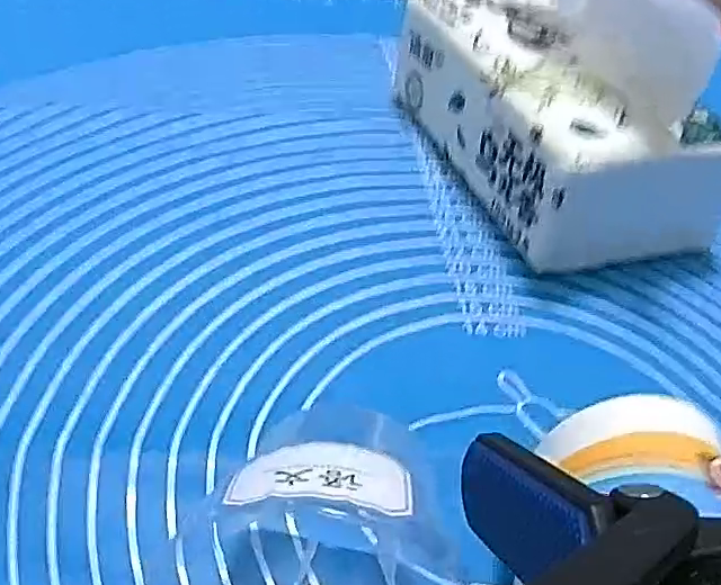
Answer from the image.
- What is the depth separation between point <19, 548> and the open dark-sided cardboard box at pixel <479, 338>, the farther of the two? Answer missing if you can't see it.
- missing
- Locate the blue mat with one point. Answer missing if you can't see it.
- <11, 221>
- Estimate how far from the lens point <519, 491> is.
- 5.0 in
- What is the distance between the camera and point <489, 500>?
- 5.4 in
